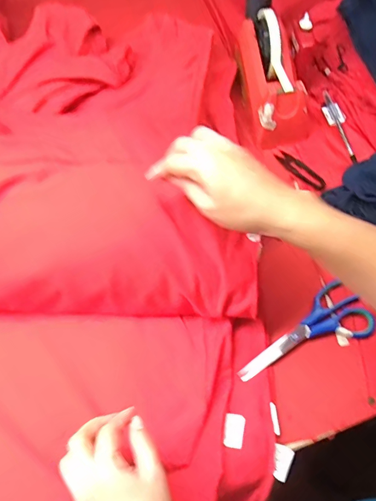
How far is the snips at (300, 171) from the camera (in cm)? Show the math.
Endpoints: (275, 154), (323, 191)
Actual span ≈ 8.9 cm
Span in the image = sqrt((323 - 275)^2 + (191 - 154)^2) = 61 px
Focal length ≈ 400 px
Distance = focal length * actual span / span in the image = 400 * 8.9 / 61 = 58.4 cm
